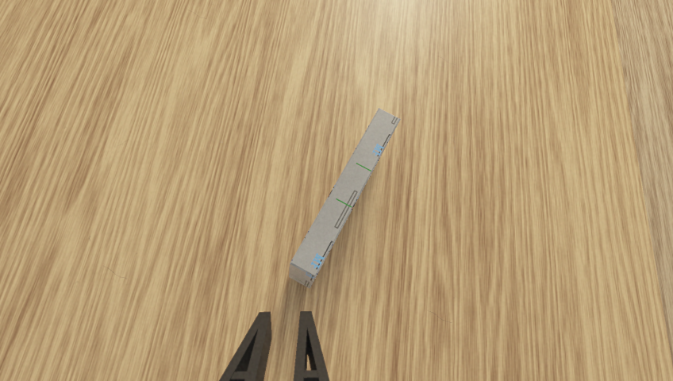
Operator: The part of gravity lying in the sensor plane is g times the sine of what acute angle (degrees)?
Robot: 21
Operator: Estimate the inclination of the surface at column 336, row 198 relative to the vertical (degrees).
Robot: 90
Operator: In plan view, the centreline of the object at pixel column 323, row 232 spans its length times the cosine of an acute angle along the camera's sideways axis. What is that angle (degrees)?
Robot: 62
